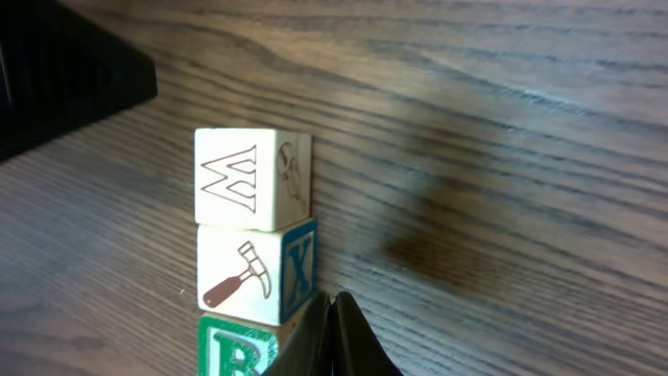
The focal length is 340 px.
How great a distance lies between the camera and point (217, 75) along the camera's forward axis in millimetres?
136

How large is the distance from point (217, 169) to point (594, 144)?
0.111 m

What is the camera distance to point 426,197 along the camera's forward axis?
11.3 centimetres

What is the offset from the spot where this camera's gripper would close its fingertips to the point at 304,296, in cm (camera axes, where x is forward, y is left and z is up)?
(2.4, 0.9, -0.4)

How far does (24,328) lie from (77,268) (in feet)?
0.202

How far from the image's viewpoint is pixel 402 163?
11.5 cm

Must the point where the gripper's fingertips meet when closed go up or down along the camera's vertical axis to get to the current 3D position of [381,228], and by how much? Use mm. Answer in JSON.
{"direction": "up", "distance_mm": 20}

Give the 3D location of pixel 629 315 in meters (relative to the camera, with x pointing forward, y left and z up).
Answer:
(0.097, -0.087, -0.037)

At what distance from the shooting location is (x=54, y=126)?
92 millimetres

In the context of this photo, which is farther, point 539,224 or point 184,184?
point 184,184

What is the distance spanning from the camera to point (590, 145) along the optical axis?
97mm

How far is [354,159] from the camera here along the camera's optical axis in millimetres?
120

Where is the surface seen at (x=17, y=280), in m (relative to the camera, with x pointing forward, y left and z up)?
(0.190, 0.178, -0.053)

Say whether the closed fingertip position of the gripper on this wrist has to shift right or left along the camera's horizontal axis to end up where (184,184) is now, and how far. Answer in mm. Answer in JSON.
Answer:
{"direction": "left", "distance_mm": 63}

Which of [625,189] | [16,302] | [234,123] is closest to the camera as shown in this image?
[625,189]

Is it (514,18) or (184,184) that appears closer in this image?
(514,18)

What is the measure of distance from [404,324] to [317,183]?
5.9 cm

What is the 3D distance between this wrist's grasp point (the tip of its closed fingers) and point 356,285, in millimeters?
31

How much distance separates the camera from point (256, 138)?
3.89 inches

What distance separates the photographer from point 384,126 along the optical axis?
116 millimetres

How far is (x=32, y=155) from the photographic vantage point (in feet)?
0.582

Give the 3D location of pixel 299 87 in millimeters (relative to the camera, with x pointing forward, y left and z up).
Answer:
(125, 12, 37)

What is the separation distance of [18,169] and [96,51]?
5.23 inches

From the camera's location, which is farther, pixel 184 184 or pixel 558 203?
pixel 184 184

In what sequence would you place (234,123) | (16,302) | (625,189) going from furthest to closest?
(16,302)
(234,123)
(625,189)

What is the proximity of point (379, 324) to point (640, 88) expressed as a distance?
0.107 metres
